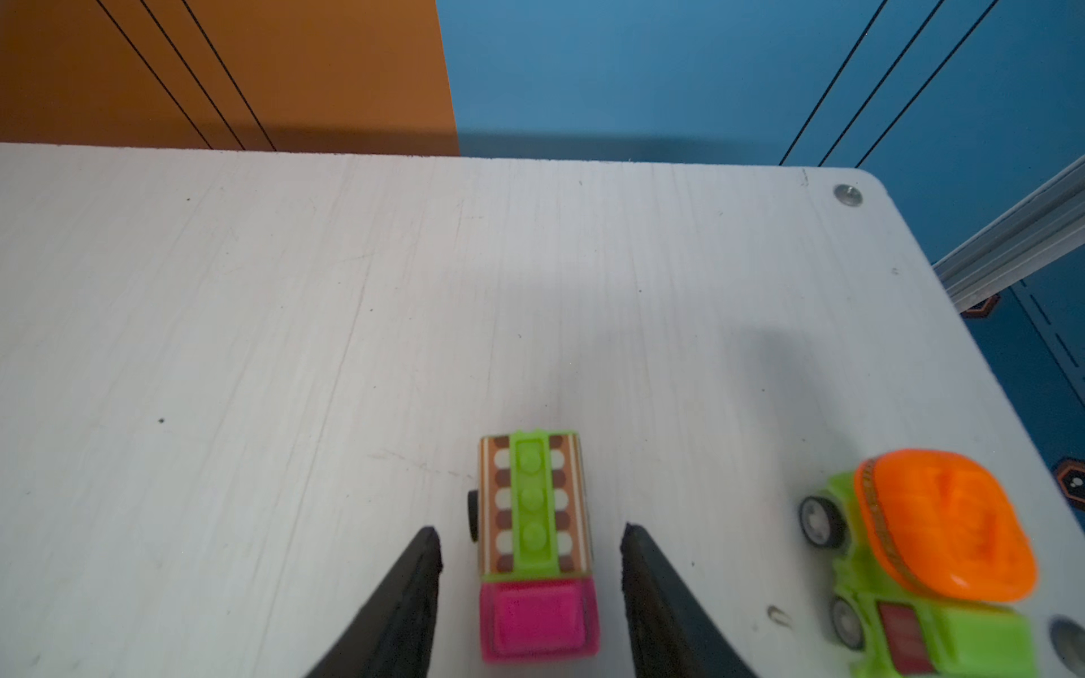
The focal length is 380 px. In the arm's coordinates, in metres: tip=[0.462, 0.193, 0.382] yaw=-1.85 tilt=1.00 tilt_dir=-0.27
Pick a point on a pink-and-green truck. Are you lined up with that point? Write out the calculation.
Pink-and-green truck: at (537, 546)
Where the gripper would land, going straight down: (525, 545)
Offset right in the picture ≈ 0.002 m
Offset up in the picture ≈ 0.000 m
Picture right, in the arm's axes = (cos(yaw), sin(yaw)) = (cos(-1.85), sin(-1.85)) = (-0.276, -0.961)
Picture up, in the arm's axes = (-sin(yaw), cos(yaw)) = (0.961, -0.276)
Move = offset right * picture right + offset up * picture up = 0.002 * (-0.276, -0.961) + 0.000 * (0.961, -0.276) = (-0.001, -0.002) m
Goal = tip + move = (0.462, 0.193) + (-0.001, -0.002) = (0.461, 0.191) m
Distance to move = sqrt((-0.001)^2 + (-0.002)^2) = 0.002 m
Lined up (within 0.02 m)? 0.002 < 0.02, so yes
